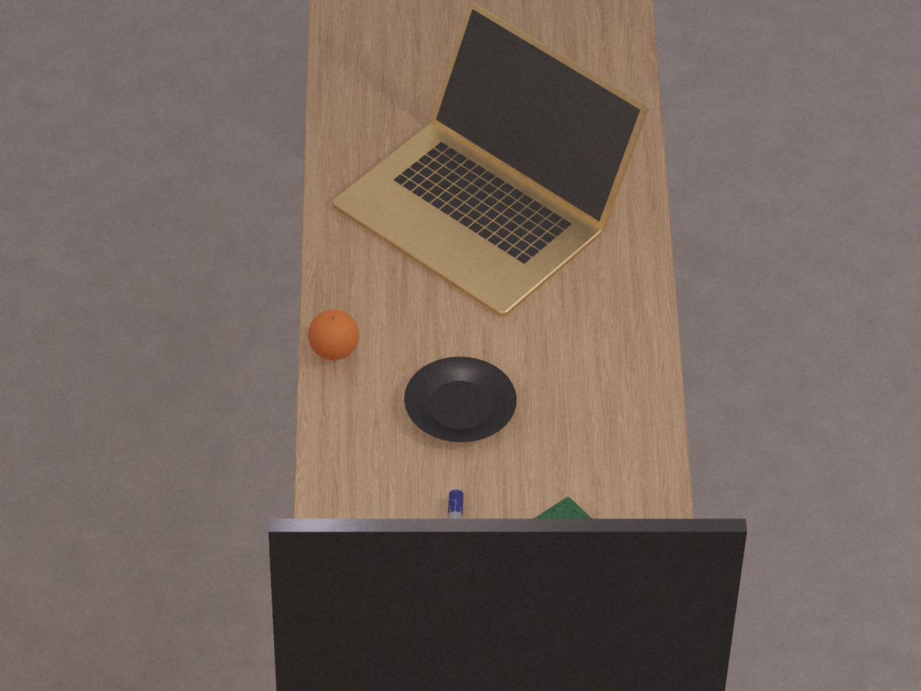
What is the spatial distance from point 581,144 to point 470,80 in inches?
8.61

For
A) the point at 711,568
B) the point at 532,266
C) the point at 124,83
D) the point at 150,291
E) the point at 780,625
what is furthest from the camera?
the point at 124,83

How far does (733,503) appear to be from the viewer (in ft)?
17.946

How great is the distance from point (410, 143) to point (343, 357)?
46.0 cm

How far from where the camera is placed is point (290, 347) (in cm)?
569.8

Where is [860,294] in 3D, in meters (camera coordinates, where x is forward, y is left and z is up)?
(5.809, -0.757, 0.097)

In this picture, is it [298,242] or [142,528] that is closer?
[142,528]

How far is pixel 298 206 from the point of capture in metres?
5.937

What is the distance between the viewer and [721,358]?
5.697 m

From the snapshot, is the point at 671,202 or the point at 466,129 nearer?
the point at 466,129

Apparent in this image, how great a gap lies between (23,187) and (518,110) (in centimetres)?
158.5

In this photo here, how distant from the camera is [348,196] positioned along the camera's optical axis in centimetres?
467.9

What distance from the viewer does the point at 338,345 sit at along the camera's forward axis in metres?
4.429

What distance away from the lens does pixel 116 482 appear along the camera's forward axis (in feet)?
17.975

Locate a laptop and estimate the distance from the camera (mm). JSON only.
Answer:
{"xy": [503, 166], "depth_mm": 4725}

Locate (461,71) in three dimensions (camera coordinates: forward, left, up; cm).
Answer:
(472.9, -0.2, 42.3)

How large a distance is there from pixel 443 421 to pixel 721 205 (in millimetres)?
1692

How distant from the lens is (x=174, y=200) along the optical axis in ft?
19.503
